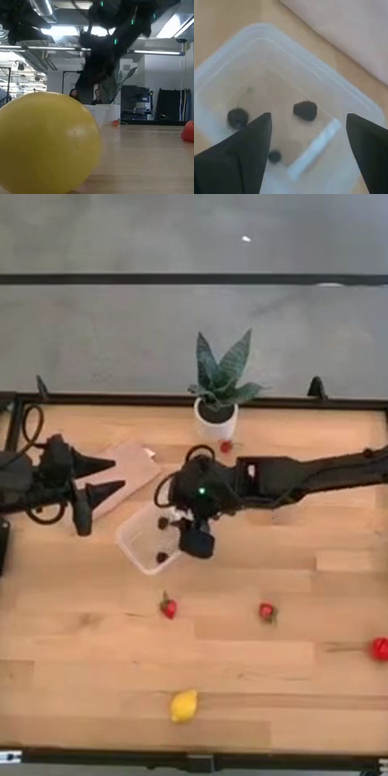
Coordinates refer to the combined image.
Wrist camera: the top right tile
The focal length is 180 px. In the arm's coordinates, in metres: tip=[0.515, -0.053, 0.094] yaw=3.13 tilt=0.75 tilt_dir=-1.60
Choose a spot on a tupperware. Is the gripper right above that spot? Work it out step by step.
Tupperware: pixel (280, 97)
Where the gripper would land: (300, 146)
Error right in the picture ≈ -0.024 m
Error up in the picture ≈ 0.058 m
Picture right, in the arm's axes = (cos(yaw), sin(yaw)) = (cos(3.13), sin(3.13)) = (-1.000, 0.012)
Picture up, in the arm's axes = (-sin(yaw), cos(yaw)) = (-0.012, -1.000)
Move = error right · picture right + error up · picture up = -0.024 · (-1.000, 0.012) + 0.058 · (-0.012, -1.000) = (0.023, -0.058) m
Target = tip + move = (0.515, -0.053) + (0.023, -0.058) = (0.538, -0.111) m
Distance to move = √(0.023² + (-0.058)²) = 0.062 m
Lined up (within 0.02 m)? 0.062 ≥ 0.02, so no
